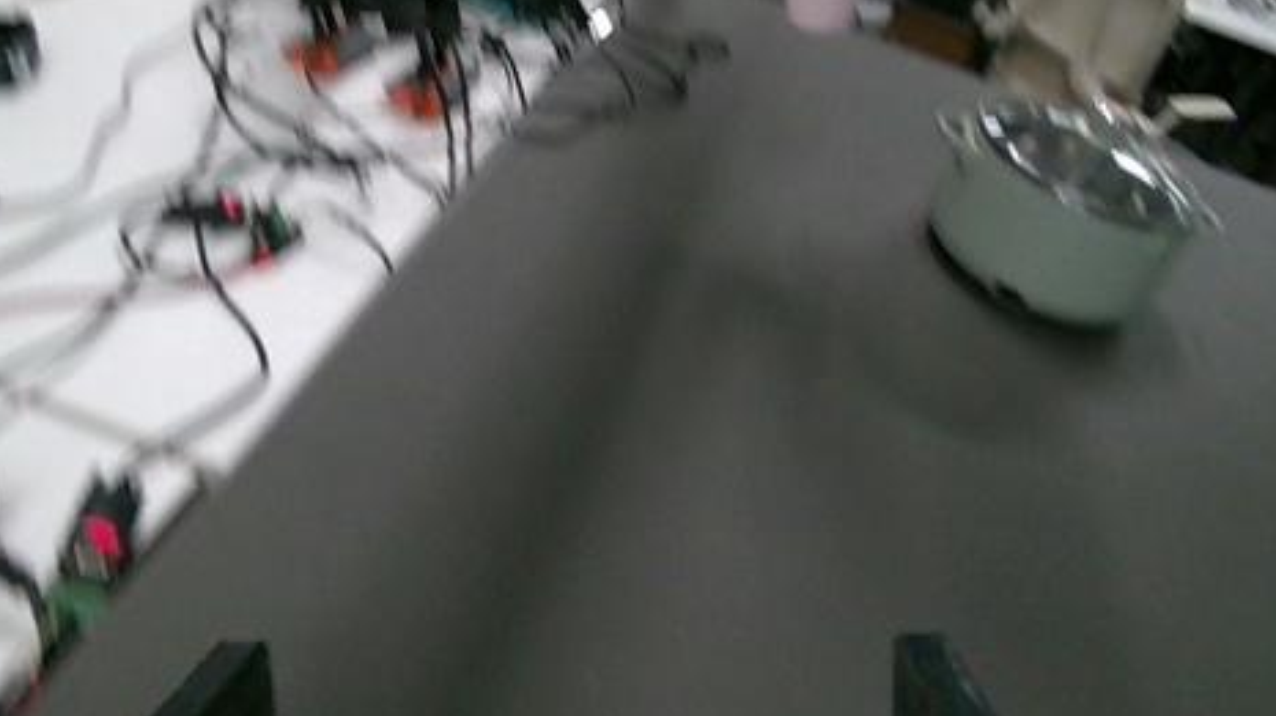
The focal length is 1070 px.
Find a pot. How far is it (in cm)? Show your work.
Location: (1063, 207)
Endpoints: (937, 191), (1188, 237)
Apparent size = √((1188 − 937)² + (237 − 191)²) = 255 px
Actual size ≈ 24.2 cm
Distance from the camera = focal length × actual size ÷ apparent size = 1070 × 24.2 ÷ 255 = 101.5 cm
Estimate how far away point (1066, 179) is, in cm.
101.4
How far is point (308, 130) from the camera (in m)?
0.971
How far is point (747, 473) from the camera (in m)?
0.777
